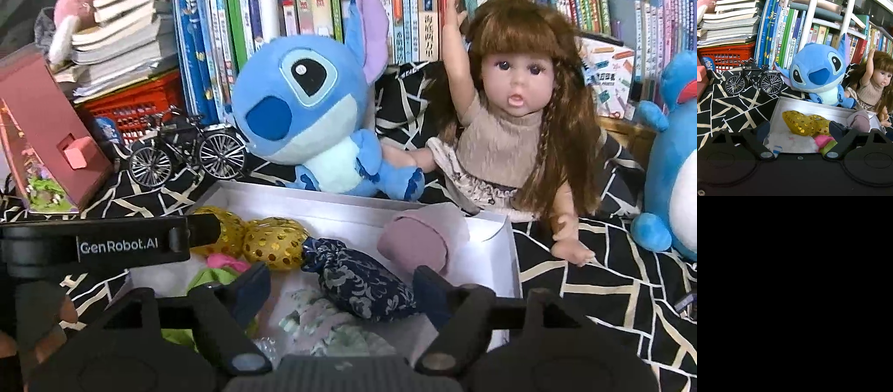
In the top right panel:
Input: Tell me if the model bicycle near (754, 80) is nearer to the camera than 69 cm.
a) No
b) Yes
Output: b)
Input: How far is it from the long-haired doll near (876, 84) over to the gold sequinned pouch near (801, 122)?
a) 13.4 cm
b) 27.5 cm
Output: b)
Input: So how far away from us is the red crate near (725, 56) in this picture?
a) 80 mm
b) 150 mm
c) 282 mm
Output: c)
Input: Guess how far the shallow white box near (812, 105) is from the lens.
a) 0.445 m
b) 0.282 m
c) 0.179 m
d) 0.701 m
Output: b)
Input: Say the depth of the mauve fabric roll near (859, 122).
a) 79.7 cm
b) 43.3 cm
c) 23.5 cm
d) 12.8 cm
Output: c)
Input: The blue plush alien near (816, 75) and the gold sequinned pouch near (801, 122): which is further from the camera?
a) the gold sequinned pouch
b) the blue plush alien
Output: b)
